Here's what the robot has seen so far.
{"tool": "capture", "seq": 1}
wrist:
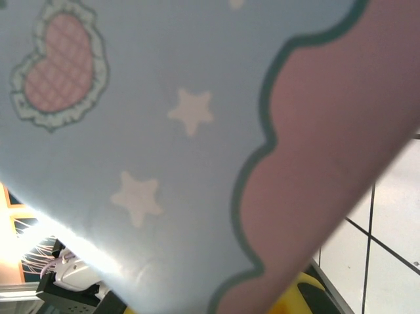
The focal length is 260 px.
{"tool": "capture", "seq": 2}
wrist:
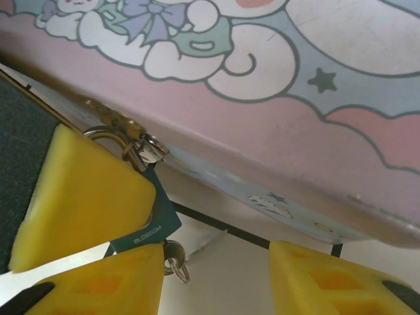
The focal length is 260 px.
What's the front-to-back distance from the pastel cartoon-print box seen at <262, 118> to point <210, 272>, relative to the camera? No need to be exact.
About 6 centimeters further away.
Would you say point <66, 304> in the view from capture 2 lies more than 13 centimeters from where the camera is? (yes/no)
No.
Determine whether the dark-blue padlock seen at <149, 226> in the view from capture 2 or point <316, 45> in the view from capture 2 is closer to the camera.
Point <316, 45> in the view from capture 2 sits closer.
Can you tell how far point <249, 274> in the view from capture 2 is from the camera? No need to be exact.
12 centimeters, roughly.
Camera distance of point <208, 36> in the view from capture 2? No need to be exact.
Roughly 7 centimeters from the viewpoint.
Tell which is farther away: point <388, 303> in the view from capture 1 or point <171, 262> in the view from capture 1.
Point <388, 303> in the view from capture 1 lies farther out.
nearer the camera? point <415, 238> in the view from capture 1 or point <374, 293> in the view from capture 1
Point <415, 238> in the view from capture 1 is in front.
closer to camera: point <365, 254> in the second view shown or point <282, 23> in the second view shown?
Point <282, 23> in the second view shown, by the look of it.
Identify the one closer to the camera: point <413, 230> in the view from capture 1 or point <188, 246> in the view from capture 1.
The closer one is point <188, 246> in the view from capture 1.
